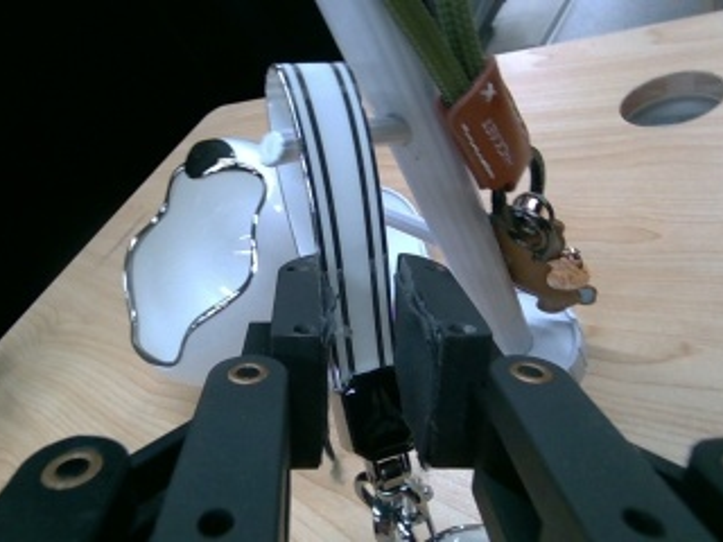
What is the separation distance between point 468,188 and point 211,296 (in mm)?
207

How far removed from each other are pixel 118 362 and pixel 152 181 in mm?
299

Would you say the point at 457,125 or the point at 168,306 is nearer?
the point at 457,125

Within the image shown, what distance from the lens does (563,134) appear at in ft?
1.04

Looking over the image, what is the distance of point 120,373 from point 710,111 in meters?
0.41

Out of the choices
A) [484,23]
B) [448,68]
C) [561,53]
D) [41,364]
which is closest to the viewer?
[448,68]

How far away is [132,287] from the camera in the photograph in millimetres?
279

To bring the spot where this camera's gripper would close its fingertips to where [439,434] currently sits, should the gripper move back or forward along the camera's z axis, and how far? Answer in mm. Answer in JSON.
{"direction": "back", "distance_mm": 34}

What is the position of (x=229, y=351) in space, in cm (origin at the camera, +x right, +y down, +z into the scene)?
(-5.9, 3.6, 21.3)

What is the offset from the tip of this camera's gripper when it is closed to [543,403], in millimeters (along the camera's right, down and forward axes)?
(24, 11, -47)

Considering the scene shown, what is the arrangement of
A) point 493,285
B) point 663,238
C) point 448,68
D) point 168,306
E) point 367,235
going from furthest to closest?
point 168,306 > point 663,238 > point 493,285 > point 448,68 > point 367,235

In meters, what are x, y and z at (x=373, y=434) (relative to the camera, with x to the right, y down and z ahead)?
(0.002, 0.030, 0.090)

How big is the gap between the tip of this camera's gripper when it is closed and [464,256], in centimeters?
7.4

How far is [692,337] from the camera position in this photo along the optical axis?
205 millimetres

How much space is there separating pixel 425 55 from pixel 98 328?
1.337 feet

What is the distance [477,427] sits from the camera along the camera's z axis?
0.08 metres

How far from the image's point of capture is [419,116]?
0.14 meters

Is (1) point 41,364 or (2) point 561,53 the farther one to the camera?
(1) point 41,364

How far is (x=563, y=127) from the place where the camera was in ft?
1.05

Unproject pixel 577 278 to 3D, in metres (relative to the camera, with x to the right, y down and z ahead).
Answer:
(0.080, 0.003, 0.191)

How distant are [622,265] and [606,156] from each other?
81 millimetres

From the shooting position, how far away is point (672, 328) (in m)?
0.21

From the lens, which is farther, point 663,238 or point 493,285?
point 663,238

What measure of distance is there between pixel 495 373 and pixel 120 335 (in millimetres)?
397

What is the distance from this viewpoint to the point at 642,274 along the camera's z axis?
0.23 metres

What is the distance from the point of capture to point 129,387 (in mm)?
345

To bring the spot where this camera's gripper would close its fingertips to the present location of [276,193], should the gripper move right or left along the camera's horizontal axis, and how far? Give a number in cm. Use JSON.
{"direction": "left", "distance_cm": 3.7}
